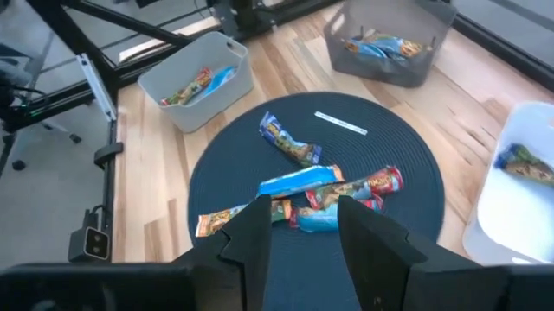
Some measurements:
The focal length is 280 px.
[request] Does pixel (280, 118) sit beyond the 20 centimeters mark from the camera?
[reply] yes
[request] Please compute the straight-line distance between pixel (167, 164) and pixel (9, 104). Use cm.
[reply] 46.8
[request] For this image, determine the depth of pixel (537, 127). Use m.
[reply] 0.344
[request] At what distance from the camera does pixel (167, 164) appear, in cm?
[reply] 51.3
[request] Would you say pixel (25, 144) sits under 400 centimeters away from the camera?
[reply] yes
